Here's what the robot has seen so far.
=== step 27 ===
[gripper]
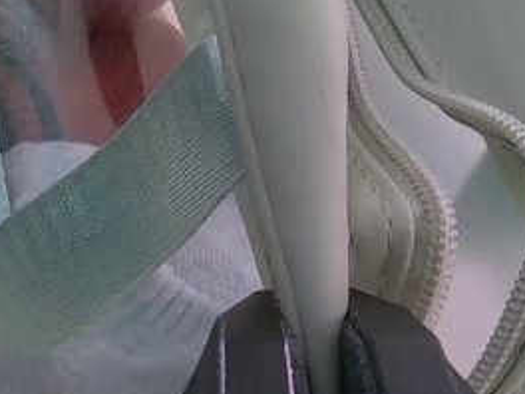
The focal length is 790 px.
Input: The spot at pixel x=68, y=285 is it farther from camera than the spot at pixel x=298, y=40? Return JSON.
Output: {"answer": true}
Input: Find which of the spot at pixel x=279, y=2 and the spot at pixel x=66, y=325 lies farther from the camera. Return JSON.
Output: {"answer": "spot at pixel x=66, y=325"}
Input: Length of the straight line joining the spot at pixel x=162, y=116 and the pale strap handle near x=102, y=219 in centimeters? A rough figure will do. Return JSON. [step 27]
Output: {"answer_cm": 2}
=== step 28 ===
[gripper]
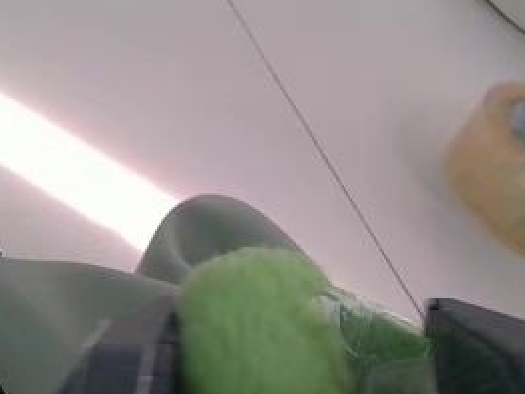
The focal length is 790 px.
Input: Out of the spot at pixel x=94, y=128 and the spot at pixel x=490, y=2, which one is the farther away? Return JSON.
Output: {"answer": "spot at pixel x=490, y=2"}
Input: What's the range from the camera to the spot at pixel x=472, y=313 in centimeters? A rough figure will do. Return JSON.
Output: {"answer_cm": 9}
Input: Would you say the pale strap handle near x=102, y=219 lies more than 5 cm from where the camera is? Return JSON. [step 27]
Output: {"answer": true}
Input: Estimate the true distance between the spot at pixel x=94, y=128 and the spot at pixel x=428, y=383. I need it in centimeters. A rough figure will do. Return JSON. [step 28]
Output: {"answer_cm": 31}
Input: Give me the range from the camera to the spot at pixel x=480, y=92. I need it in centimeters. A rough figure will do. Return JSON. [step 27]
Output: {"answer_cm": 12}
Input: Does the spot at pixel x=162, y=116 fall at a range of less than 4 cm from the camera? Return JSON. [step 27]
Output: {"answer": false}
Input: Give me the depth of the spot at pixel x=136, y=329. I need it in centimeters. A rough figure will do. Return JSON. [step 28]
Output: {"answer_cm": 8}
